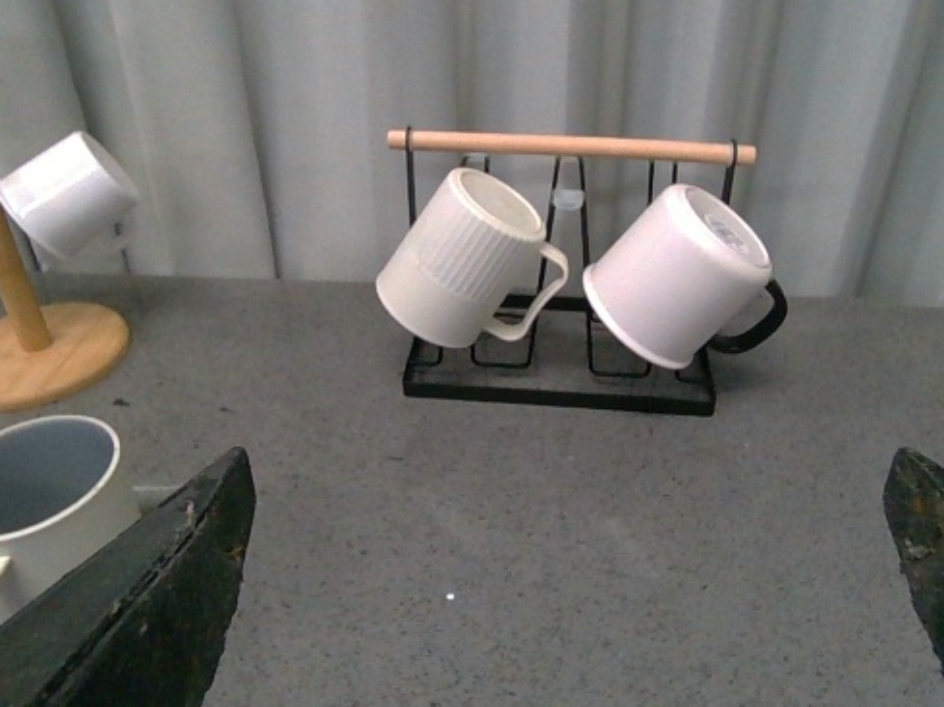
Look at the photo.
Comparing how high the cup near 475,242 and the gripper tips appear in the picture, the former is higher.
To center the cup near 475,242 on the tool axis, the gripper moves 19 mm to the left and 140 mm down.
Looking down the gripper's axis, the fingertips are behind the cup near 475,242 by 351 mm.
